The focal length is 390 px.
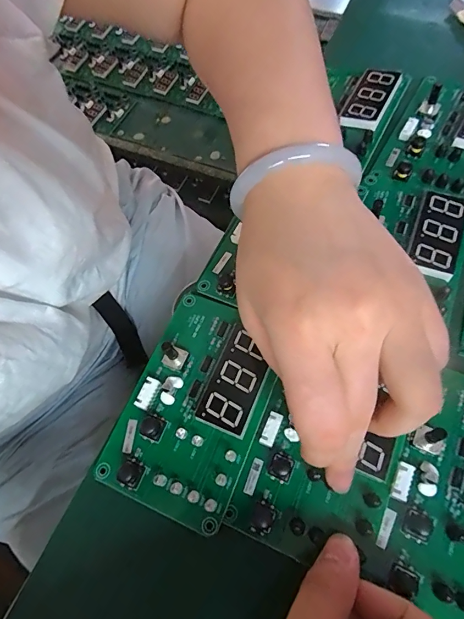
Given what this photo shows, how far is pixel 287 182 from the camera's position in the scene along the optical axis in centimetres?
17.7

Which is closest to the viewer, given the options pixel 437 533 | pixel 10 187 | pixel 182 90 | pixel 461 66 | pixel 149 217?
pixel 437 533

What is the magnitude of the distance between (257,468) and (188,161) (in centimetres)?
66.3

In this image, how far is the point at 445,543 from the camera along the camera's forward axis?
0.19m

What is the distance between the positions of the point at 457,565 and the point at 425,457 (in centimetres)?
4.8

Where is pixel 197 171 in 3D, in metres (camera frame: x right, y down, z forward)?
(-0.067, -0.264, 0.753)

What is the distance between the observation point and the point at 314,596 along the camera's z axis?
158 millimetres

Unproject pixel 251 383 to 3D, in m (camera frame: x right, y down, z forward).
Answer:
(0.011, 0.041, 0.220)

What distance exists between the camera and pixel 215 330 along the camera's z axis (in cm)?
24.6

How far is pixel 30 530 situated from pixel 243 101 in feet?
1.29

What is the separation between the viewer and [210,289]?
26.2 cm

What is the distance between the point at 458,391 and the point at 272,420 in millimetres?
105

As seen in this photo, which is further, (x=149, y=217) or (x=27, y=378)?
(x=149, y=217)

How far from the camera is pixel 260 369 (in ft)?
0.73

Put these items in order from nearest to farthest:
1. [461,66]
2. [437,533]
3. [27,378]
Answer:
[437,533] < [27,378] < [461,66]

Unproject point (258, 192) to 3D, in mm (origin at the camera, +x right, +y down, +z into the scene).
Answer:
(12, -55, 185)

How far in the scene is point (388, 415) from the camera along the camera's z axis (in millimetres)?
167

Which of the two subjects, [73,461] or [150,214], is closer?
[73,461]

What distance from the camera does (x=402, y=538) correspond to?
0.19 metres

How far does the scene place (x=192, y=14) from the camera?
24.5cm

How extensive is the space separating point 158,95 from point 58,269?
723mm

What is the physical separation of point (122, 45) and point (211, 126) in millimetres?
337
